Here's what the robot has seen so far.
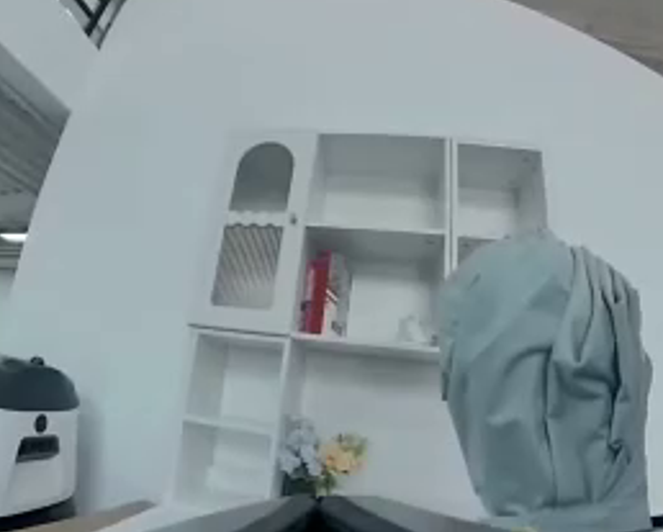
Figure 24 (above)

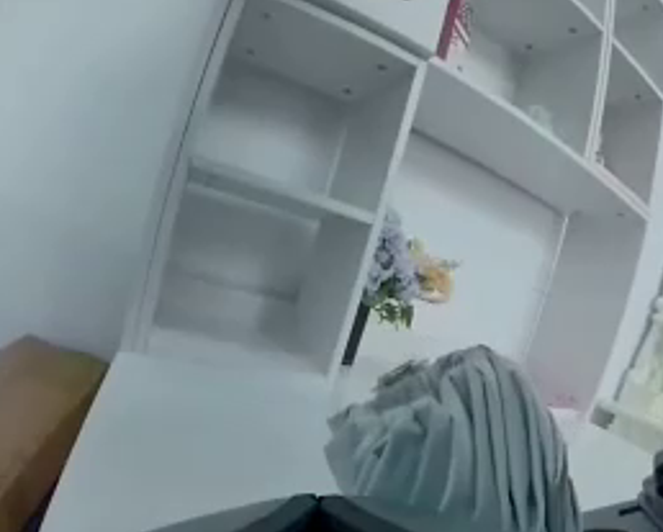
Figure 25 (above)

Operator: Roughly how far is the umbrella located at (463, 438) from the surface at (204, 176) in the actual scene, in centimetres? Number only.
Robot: 50
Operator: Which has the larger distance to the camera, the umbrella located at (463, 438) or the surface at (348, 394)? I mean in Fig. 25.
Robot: surface at (348, 394)
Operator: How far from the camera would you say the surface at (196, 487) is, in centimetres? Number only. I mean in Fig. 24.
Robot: 101
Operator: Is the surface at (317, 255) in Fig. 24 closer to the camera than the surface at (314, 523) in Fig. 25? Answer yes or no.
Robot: No.
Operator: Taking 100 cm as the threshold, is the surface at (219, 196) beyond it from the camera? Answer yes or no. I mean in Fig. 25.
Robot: No.
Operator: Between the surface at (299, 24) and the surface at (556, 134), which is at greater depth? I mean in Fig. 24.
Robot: surface at (299, 24)
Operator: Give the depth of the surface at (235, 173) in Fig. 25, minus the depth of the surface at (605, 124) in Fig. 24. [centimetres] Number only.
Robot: -93
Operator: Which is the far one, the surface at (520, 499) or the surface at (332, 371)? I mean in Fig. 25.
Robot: surface at (332, 371)
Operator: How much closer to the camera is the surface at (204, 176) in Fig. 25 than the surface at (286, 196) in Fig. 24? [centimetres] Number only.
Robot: 60
